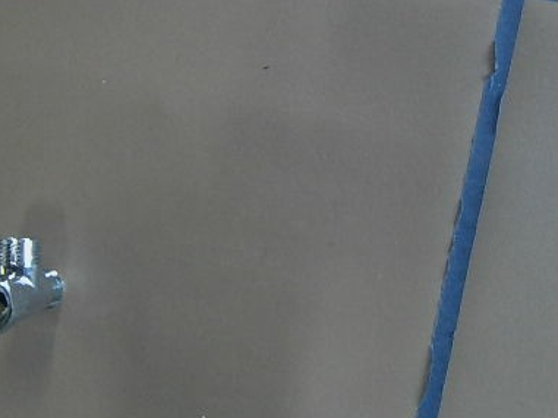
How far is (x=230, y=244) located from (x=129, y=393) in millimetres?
90

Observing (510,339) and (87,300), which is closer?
(510,339)

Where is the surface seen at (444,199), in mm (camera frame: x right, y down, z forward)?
(80, -5, 323)

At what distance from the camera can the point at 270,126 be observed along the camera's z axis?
33.1 cm

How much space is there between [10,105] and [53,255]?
0.08m

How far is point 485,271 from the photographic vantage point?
1.055ft

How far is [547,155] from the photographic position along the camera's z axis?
1.042 feet

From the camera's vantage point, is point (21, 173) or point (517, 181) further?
point (21, 173)

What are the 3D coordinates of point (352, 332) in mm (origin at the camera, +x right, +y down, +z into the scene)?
(36, 60, 329)

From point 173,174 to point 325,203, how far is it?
0.251ft

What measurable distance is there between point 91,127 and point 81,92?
0.060 feet

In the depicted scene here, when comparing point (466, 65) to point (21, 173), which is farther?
point (21, 173)

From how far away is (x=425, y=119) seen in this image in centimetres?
32.3

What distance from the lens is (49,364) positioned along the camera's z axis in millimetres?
344

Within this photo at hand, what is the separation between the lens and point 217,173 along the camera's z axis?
33.4 centimetres

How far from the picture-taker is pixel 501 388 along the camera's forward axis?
1.056ft

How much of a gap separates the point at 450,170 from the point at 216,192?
0.375 ft

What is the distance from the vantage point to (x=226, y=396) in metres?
0.34

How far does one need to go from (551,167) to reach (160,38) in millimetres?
199

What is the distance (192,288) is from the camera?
0.34 m

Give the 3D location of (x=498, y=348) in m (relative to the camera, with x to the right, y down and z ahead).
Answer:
(0.105, 0.067, 0.322)
